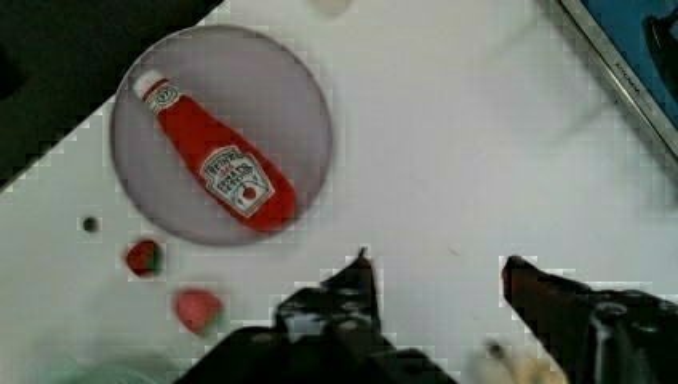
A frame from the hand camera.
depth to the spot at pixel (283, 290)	0.523 metres
